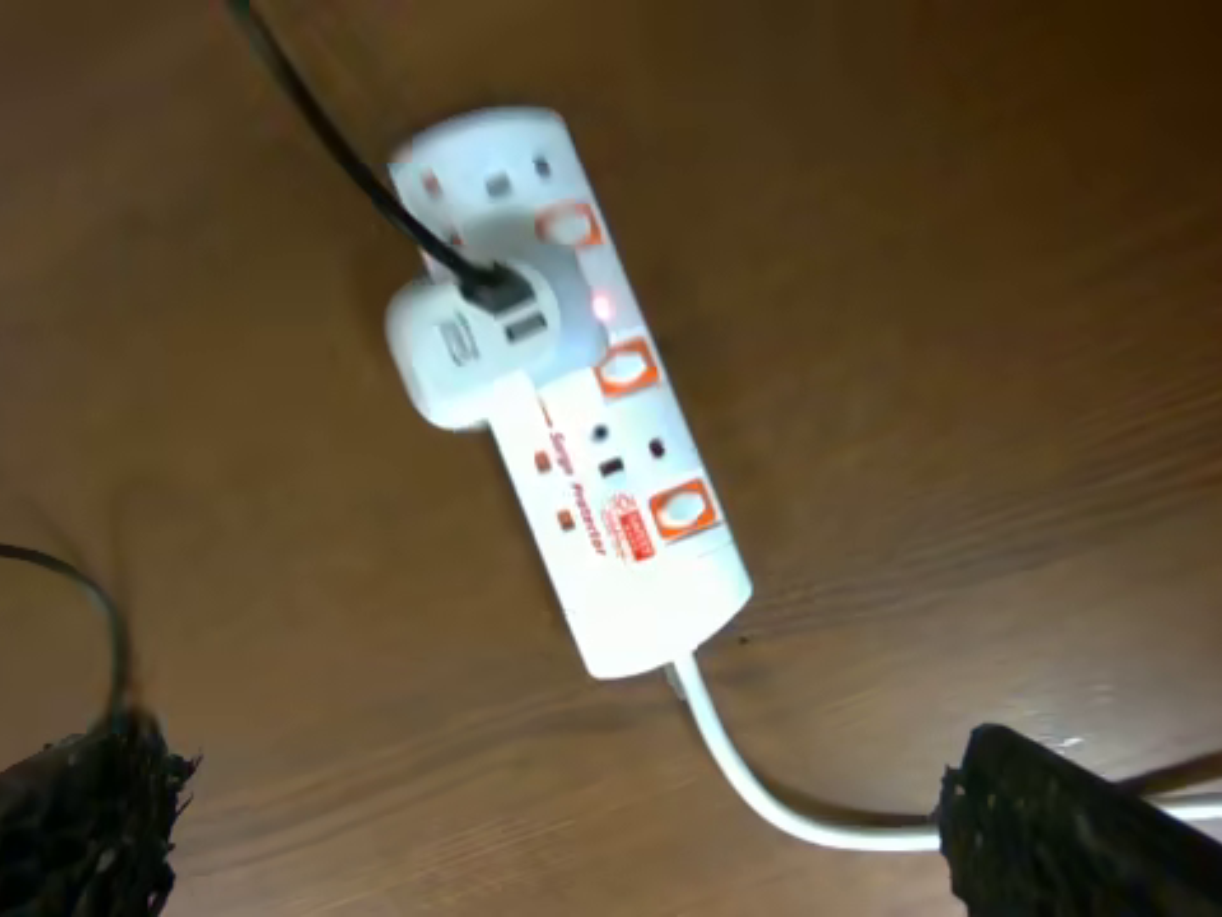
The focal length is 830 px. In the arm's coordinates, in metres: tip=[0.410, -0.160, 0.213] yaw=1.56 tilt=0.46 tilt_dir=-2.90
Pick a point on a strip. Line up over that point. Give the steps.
Strip: at (614, 510)
Spot straight below the gripper: (638, 564)
Offset right in the image ~ -0.009 m
Offset up in the image ~ 0.019 m
Image right, in the arm's axes = (cos(yaw), sin(yaw)) = (cos(1.56), sin(1.56)) = (0.011, 1.000)
Image up, in the arm's axes = (-sin(yaw), cos(yaw)) = (-1.000, 0.011)
Move = offset right * image right + offset up * image up = -0.009 * (0.011, 1.000) + 0.019 * (-1.000, 0.011) = (-0.019, -0.009) m
Target = tip + move = (0.410, -0.160) + (-0.019, -0.009) = (0.391, -0.169) m
Distance to move = sqrt((-0.019)**2 + (-0.009)**2) = 0.021 m
Lined up to begin with (within 0.02 m)? 0.021 >= 0.02, so no
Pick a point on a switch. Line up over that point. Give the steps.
Switch: at (627, 368)
Spot straight below the gripper: (638, 564)
Offset right in the image ~ -0.005 m
Offset up in the image ~ 0.069 m
Image right, in the arm's axes = (cos(yaw), sin(yaw)) = (cos(1.56), sin(1.56)) = (0.011, 1.000)
Image up, in the arm's axes = (-sin(yaw), cos(yaw)) = (-1.000, 0.011)
Move = offset right * image right + offset up * image up = -0.005 * (0.011, 1.000) + 0.069 * (-1.000, 0.011) = (-0.069, -0.004) m
Target = tip + move = (0.410, -0.160) + (-0.069, -0.004) = (0.341, -0.164) m
Distance to move = sqrt((-0.069)**2 + (-0.004)**2) = 0.069 m
Lined up to begin with (within 0.02 m)? 0.069 >= 0.02, so no
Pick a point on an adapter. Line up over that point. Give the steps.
Adapter: at (454, 350)
Spot straight below the gripper: (638, 564)
Offset right in the image ~ -0.059 m
Offset up in the image ~ 0.071 m
Image right, in the arm's axes = (cos(yaw), sin(yaw)) = (cos(1.56), sin(1.56)) = (0.011, 1.000)
Image up, in the arm's axes = (-sin(yaw), cos(yaw)) = (-1.000, 0.011)
Move = offset right * image right + offset up * image up = -0.059 * (0.011, 1.000) + 0.071 * (-1.000, 0.011) = (-0.072, -0.058) m
Target = tip + move = (0.410, -0.160) + (-0.072, -0.058) = (0.338, -0.218) m
Distance to move = sqrt((-0.072)**2 + (-0.058)**2) = 0.092 m
Lined up to begin with (within 0.02 m)? 0.092 >= 0.02, so no
